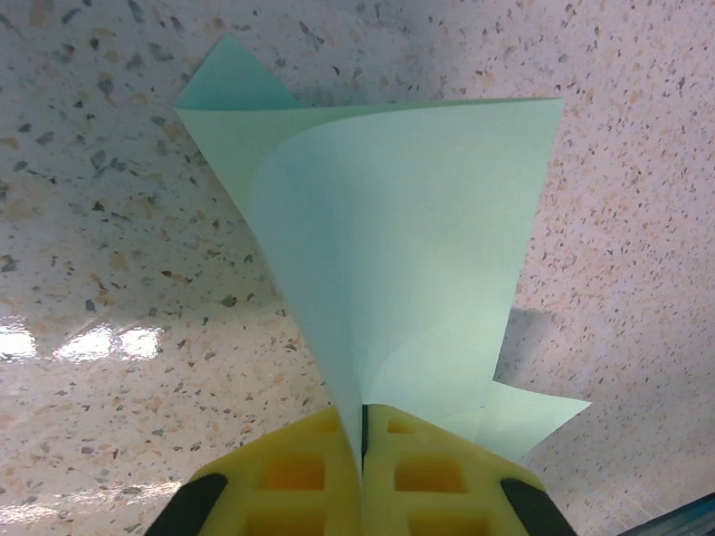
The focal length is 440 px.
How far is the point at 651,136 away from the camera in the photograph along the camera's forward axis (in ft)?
0.55

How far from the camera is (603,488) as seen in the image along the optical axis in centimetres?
29.1

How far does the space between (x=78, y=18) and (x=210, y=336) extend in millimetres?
73

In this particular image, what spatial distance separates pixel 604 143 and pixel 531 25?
58 mm

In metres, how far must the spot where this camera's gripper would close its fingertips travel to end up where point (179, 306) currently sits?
0.05

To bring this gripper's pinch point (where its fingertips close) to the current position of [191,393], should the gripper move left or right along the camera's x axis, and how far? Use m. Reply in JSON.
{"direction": "left", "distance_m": 0.046}

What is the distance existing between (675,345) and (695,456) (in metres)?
0.18

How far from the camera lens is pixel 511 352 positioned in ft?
0.59

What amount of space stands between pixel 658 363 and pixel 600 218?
5.44 inches

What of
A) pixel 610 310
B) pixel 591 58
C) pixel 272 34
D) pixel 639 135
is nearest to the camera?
pixel 272 34

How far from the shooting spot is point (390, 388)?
15.0 cm

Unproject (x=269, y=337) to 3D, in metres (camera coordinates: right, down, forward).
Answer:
(-0.025, 0.020, 0.122)

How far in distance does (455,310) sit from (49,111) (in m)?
0.12

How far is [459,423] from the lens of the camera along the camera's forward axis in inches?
6.78

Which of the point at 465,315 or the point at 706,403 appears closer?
the point at 465,315

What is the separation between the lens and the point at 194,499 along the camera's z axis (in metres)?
0.06

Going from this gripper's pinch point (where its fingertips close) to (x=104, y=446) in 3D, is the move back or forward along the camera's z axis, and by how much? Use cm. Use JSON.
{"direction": "forward", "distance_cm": 1.8}

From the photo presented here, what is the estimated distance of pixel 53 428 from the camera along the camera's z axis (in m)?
0.10

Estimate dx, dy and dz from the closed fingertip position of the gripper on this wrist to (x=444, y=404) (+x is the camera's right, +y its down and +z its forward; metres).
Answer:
(0.032, 0.018, 0.073)

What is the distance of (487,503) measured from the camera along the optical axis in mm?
55

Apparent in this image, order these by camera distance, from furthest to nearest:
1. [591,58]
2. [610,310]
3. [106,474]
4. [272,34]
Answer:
[610,310] > [591,58] > [106,474] > [272,34]

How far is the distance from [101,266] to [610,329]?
0.709 ft

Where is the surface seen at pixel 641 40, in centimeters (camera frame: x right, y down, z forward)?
(9.6, -7.6, 14.5)

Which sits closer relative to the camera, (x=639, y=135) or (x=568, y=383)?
(x=639, y=135)

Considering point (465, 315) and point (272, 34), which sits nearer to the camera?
point (272, 34)

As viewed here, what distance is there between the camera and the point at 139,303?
0.10 metres

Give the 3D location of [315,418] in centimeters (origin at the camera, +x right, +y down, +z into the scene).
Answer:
(-0.8, 2.8, 8.1)
